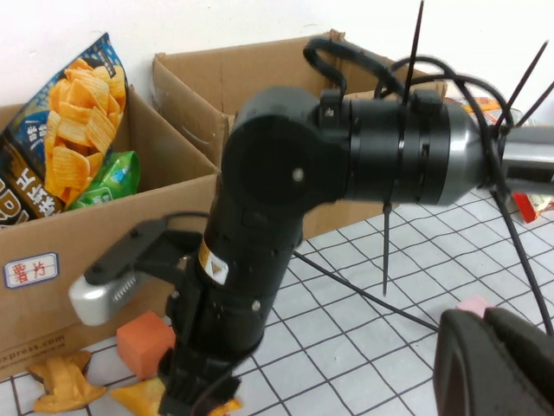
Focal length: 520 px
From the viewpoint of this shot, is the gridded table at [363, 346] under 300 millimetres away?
No.

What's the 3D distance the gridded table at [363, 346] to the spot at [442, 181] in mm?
282

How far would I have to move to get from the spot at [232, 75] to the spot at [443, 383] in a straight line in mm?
577

